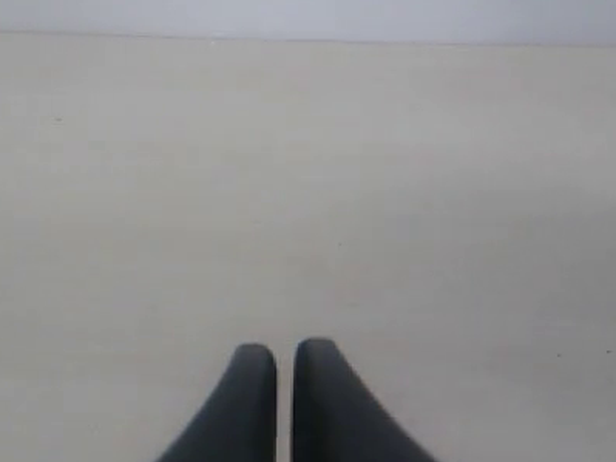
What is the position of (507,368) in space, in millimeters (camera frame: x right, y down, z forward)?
(92, 64, 358)

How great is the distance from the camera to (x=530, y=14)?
2.148 ft

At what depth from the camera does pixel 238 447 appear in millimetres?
82

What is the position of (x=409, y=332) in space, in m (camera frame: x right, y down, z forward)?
(0.050, 0.050, 0.375)

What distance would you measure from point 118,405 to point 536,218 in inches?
10.40

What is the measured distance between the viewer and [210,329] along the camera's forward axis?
37.4 centimetres

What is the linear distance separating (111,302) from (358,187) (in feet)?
0.571

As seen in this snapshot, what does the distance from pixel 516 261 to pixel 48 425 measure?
254 mm

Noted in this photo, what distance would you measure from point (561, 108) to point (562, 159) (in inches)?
3.03

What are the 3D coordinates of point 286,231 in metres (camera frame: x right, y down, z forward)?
(-0.013, 0.000, 0.442)

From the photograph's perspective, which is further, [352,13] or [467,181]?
[352,13]

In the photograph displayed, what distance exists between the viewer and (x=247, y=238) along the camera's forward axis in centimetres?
43.5

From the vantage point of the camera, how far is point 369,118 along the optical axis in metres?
0.557

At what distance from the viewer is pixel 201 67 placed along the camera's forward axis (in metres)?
0.627

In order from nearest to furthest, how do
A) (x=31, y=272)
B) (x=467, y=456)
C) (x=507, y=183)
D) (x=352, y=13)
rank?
(x=467, y=456) < (x=31, y=272) < (x=507, y=183) < (x=352, y=13)

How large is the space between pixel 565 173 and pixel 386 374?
0.719 feet

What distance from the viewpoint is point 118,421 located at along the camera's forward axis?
32.8cm

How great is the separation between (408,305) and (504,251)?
7.4 cm

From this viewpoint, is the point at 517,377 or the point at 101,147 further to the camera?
the point at 101,147

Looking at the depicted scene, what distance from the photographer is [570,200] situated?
0.472 m

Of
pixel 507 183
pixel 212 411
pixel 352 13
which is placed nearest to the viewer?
pixel 212 411

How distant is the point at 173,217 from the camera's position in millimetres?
452
